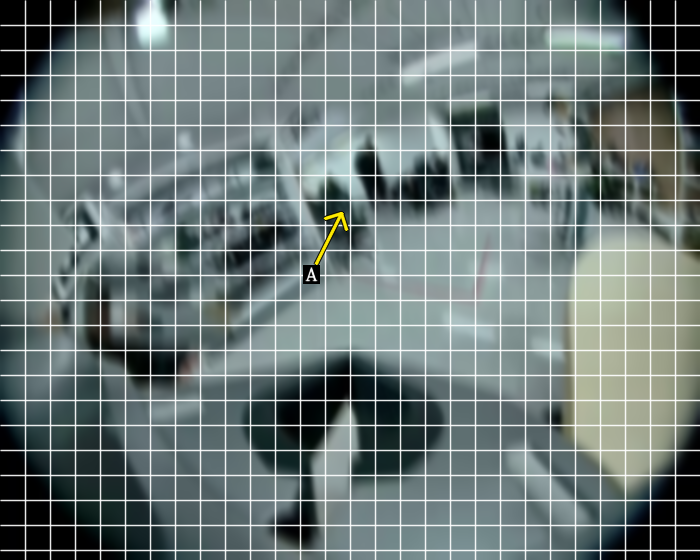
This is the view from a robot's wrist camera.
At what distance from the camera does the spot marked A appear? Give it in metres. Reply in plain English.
Close to 2.45 m.
